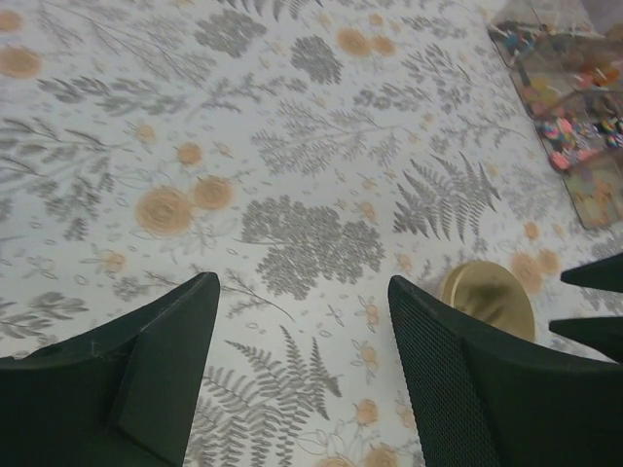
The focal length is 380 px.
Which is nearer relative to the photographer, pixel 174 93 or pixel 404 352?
pixel 404 352

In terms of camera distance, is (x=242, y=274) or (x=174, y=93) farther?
(x=174, y=93)

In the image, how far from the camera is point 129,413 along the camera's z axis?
0.253ft

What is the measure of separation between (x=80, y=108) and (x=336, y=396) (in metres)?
0.30

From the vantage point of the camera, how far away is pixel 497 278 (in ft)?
0.97

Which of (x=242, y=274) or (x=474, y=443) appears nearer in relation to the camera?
(x=474, y=443)

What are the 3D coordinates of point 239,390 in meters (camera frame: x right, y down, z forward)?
(-0.045, 0.109, 0.270)

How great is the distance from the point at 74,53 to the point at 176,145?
0.11 metres

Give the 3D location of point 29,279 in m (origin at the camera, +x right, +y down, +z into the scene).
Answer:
(-0.179, 0.028, 0.247)

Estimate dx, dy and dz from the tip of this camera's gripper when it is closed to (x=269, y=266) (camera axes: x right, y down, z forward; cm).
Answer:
(-2.6, 0.5, 15.7)

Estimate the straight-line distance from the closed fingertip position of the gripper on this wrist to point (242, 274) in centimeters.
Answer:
15.5

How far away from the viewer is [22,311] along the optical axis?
0.24 m

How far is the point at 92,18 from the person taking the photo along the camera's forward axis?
323 millimetres

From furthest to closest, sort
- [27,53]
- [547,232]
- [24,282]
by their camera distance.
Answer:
[547,232], [27,53], [24,282]

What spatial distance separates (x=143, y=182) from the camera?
0.29m

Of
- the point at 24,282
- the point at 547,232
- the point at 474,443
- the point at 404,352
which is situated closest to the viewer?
the point at 474,443

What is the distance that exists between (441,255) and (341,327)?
5.21 inches

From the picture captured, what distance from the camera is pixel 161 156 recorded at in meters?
0.30

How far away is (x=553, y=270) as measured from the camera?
420 mm

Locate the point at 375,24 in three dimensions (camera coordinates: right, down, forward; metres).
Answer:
(0.084, -0.251, 0.448)

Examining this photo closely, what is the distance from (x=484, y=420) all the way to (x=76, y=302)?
0.26 meters

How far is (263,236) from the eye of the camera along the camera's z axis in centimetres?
31.3

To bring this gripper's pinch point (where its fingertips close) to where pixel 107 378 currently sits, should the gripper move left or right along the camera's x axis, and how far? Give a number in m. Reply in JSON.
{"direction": "left", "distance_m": 0.034}

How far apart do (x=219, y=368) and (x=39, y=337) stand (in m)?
0.12

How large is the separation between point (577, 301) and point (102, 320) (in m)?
0.47

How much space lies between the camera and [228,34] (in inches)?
14.48

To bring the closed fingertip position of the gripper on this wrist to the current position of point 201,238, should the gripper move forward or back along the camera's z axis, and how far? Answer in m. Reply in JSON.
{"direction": "forward", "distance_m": 0.146}
